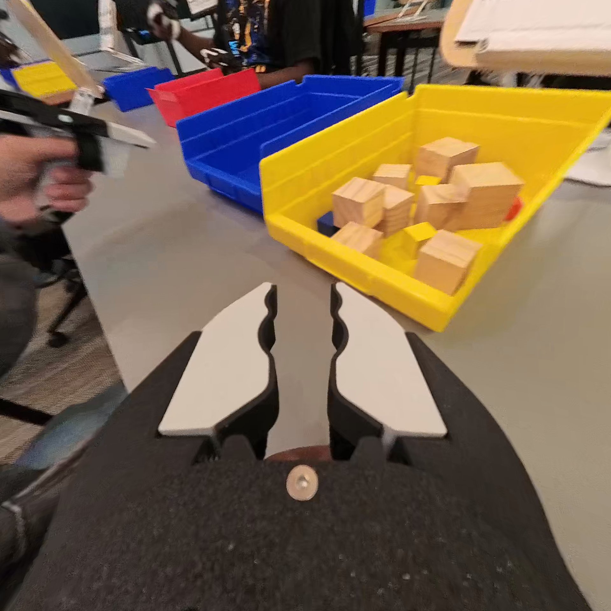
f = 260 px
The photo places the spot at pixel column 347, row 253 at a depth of 22.3 centimeters.
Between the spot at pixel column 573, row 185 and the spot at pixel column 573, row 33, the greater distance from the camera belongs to the spot at pixel column 573, row 185.
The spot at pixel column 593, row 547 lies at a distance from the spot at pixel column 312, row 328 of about 20.3 centimeters.
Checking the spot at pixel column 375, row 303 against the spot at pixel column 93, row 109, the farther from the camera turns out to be the spot at pixel column 93, row 109.
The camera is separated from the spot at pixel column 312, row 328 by 23.7 centimeters.
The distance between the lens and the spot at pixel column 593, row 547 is 12.9 centimeters.
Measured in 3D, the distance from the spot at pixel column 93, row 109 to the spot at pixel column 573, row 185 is 176.0 centimeters.
